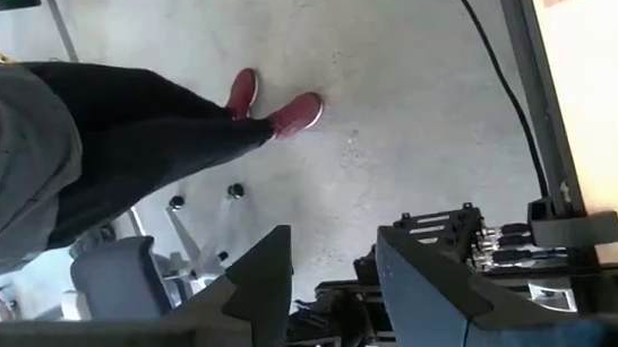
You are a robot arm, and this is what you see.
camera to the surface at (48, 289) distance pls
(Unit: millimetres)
I'd estimate 2476 mm.

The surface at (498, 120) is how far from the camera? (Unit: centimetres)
Somewhere near 100.0 cm.

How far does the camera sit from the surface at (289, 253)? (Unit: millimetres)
88 mm.

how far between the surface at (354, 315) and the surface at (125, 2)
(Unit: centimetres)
180.2 cm or so.

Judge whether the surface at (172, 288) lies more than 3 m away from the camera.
No

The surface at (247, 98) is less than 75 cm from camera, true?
No

